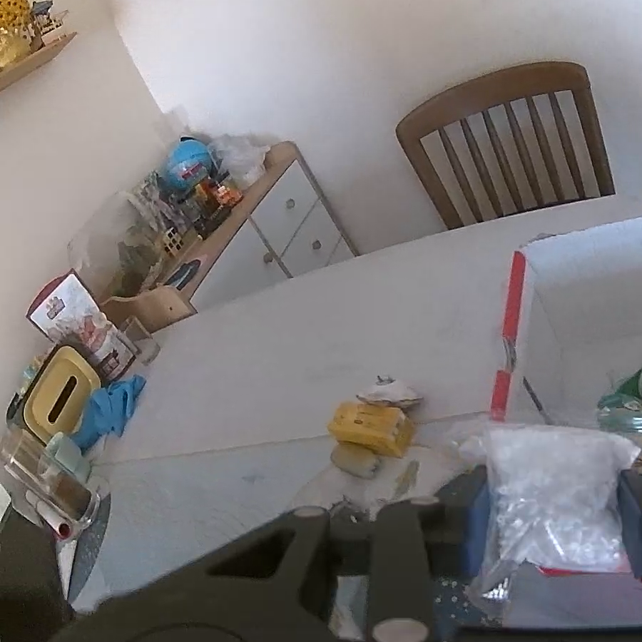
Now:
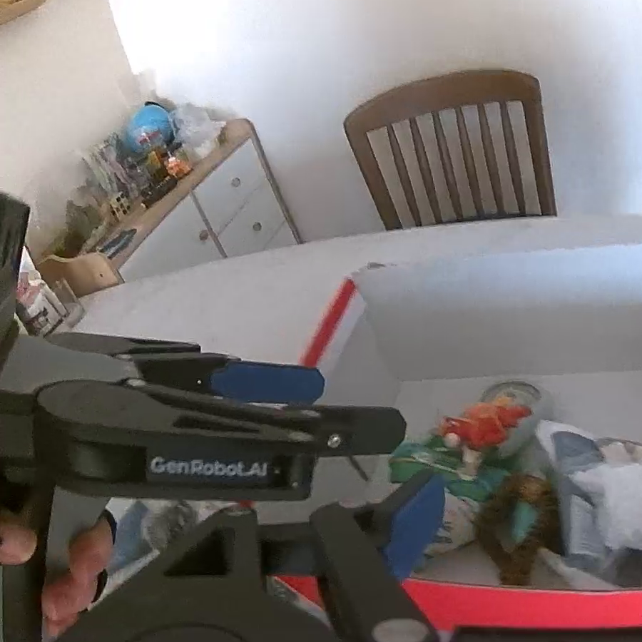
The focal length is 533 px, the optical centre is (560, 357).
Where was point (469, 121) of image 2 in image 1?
[520, 116]
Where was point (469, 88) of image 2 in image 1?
[517, 82]
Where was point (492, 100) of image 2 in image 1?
[541, 93]
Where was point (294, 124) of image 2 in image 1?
[340, 141]
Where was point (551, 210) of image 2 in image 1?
[611, 191]
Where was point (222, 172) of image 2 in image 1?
[275, 195]
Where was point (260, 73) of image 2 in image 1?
[298, 94]
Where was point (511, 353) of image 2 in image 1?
out of view
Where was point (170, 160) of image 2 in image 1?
[219, 190]
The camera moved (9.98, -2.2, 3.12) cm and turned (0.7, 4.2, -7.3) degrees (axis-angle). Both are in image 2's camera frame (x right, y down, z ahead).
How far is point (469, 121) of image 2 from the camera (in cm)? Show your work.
Match in image 1: (520, 116)
Lens distortion: too large to triangulate
Depth by eye ≈ 110.2 cm
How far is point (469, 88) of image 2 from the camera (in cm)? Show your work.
Match in image 1: (517, 82)
Lens distortion: too large to triangulate
Depth by eye ≈ 101.3 cm
